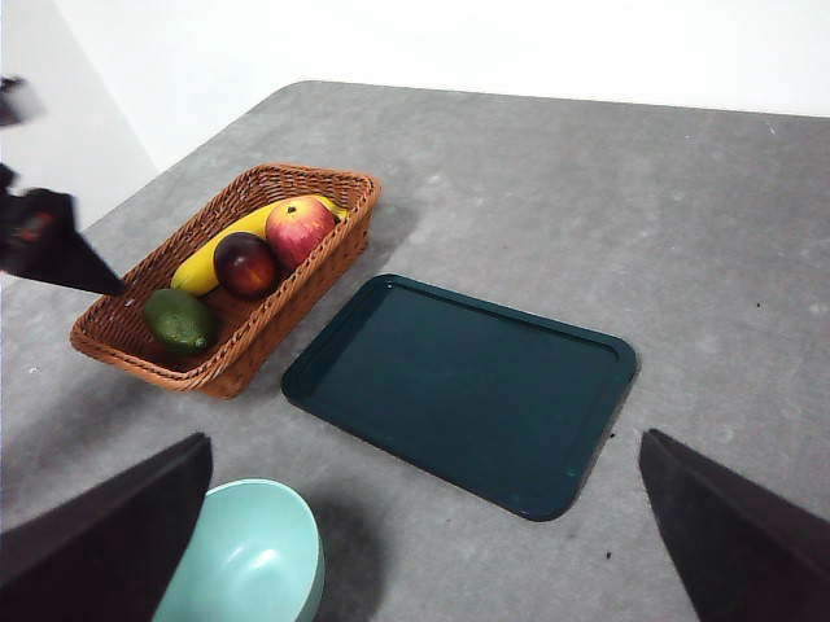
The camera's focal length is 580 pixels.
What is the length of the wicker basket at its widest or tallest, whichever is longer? approximately 295 millimeters
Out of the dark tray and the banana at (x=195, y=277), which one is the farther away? the banana
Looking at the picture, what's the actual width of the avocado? approximately 52 millimeters
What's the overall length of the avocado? approximately 73 millimeters
